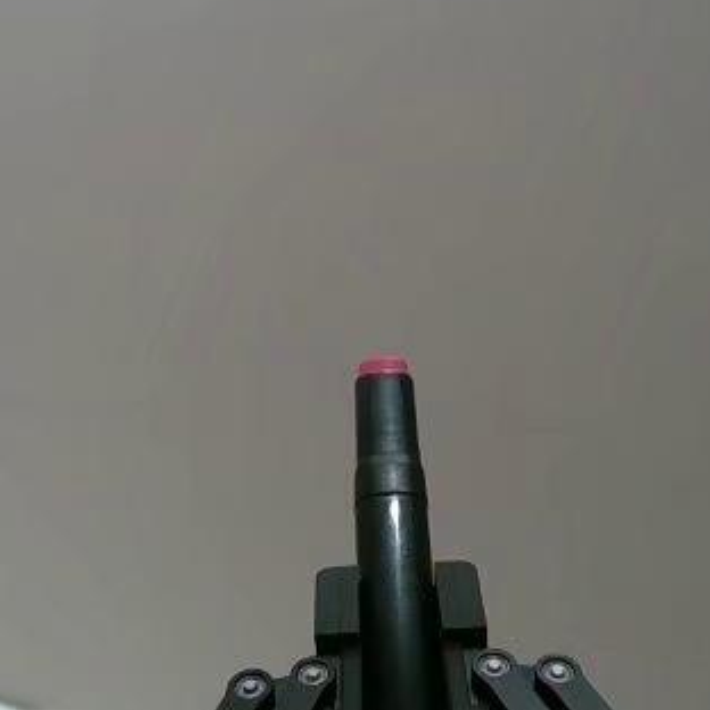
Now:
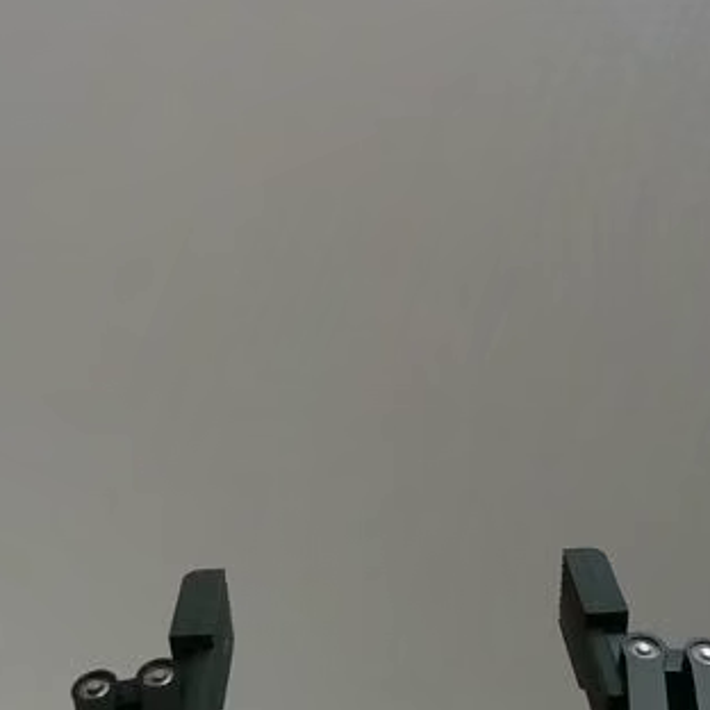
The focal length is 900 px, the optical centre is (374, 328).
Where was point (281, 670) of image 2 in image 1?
[55, 526]
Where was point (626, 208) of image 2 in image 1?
[240, 136]
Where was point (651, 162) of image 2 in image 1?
[253, 97]
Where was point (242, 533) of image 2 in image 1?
[5, 429]
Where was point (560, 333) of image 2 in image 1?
[209, 241]
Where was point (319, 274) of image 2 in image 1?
[21, 216]
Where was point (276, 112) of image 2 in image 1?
out of view
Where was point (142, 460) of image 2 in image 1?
out of view
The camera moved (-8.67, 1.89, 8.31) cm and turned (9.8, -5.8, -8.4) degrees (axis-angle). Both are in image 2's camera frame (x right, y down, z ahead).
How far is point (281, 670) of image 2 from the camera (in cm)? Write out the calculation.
Same point in image 1: (55, 526)
Lens distortion: small
Corrected for the turn = (55, 526) rotated by (-9.8, 5.8, 8.4) degrees = (104, 641)
Shift in x = 104 - 281 = -177 px
Pixels from centre = 104 - 374 = -270 px
Depth = (focal length · move right - pixels from centre · move ahead) / shift = (900 · (-8.67) - (-270) · 8.31) / (-177) = (-7803 - (-2243.7)) / (-177) = -5559.3 / (-177) = 31.4 cm
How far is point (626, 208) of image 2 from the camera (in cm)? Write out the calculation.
Same point in image 1: (240, 136)
Lens distortion: small
Corrected for the turn = (240, 136) rotated by (-9.8, 5.8, 8.4) degrees = (351, 283)
Shift in x = 351 - 626 = -275 px
Pixels from centre = 351 - 374 = -23 px
Depth = (focal length · move right - pixels from centre · move ahead) / shift = (900 · (-8.67) - (-23) · 8.31) / (-275) = (-7803 - (-191.13)) / (-275) = -7611.87 / (-275) = 27.7 cm
